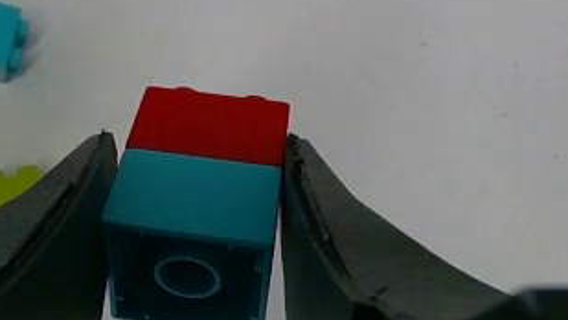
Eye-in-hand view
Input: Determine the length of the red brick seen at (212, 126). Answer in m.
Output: 0.030 metres.
